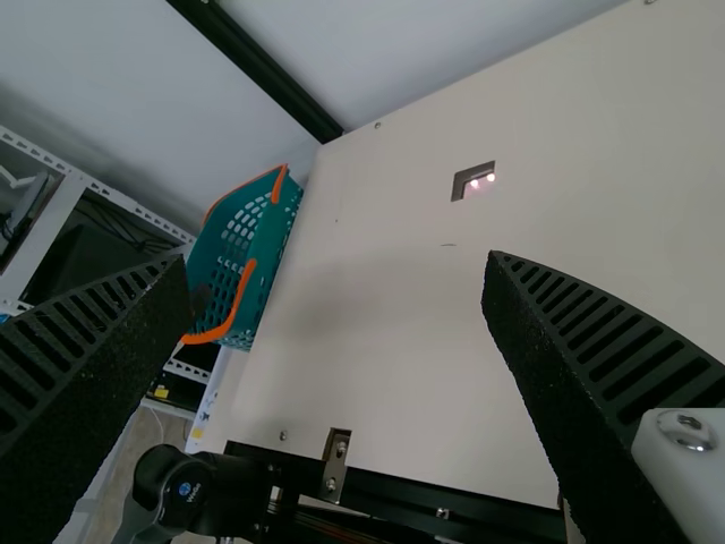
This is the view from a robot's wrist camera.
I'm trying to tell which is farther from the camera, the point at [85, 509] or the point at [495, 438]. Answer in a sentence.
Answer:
Between the point at [85, 509] and the point at [495, 438], the more distant from the lens is the point at [85, 509].
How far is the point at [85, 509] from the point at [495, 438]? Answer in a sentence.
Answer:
The point at [85, 509] and the point at [495, 438] are 275.6 centimetres apart.
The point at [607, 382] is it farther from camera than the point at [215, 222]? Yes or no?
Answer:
No.
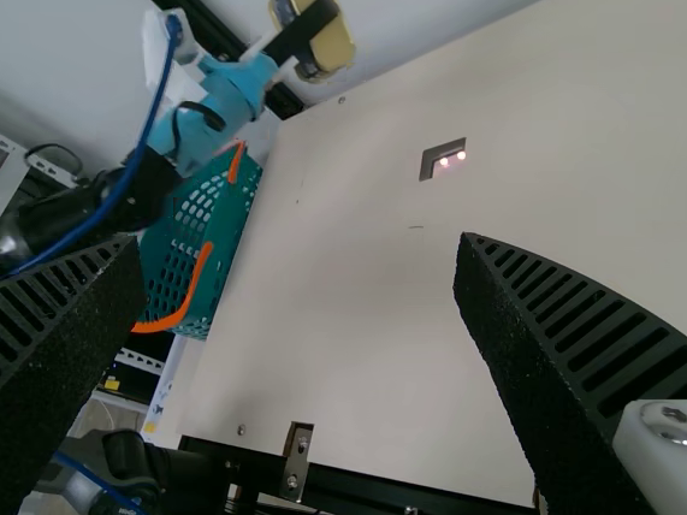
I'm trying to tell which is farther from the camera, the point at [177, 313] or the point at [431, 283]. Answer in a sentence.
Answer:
Between the point at [177, 313] and the point at [431, 283], the more distant from the lens is the point at [177, 313].
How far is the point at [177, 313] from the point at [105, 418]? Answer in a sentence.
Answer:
The point at [177, 313] and the point at [105, 418] are 194.0 centimetres apart.
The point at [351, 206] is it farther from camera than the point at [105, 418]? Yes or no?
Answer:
No.
